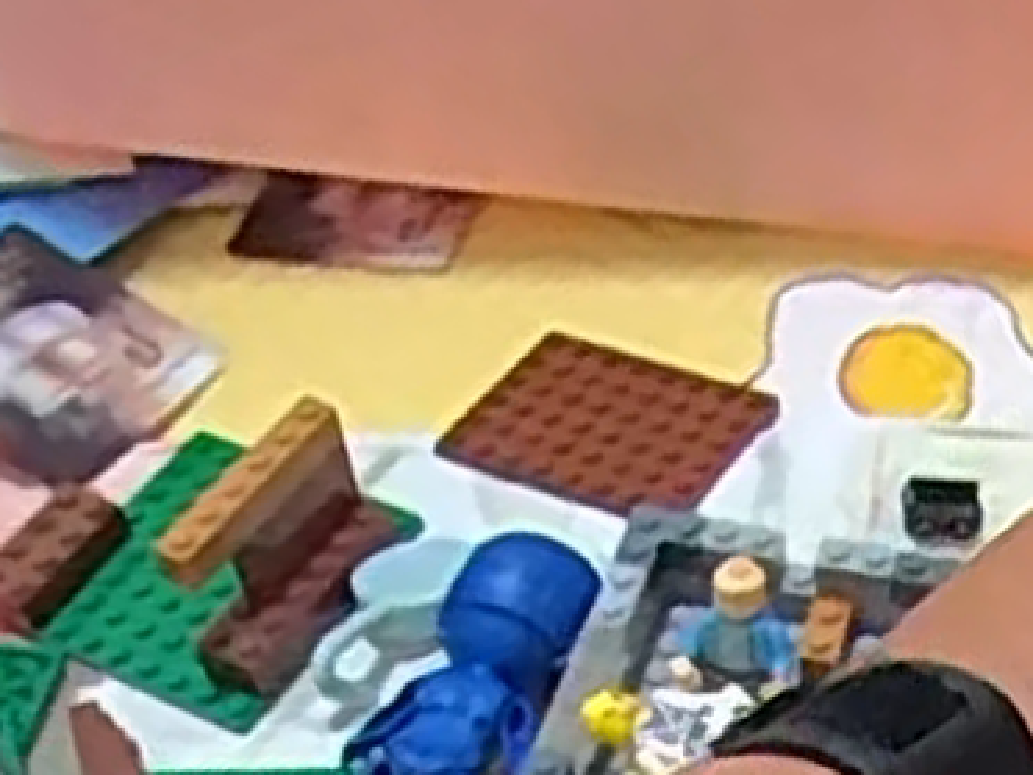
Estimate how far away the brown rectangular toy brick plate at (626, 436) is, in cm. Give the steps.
Opposite edges: (435, 447), (776, 402)
Real size ≈ 7.9 cm
Size in pixels = sqrt((776 - 435)^2 + (447 - 402)^2) = 344 px
Focal length ≈ 2180 px
Depth = focal length * real size / size in pixels = 2180 * 7.9 / 344 = 50.1 cm
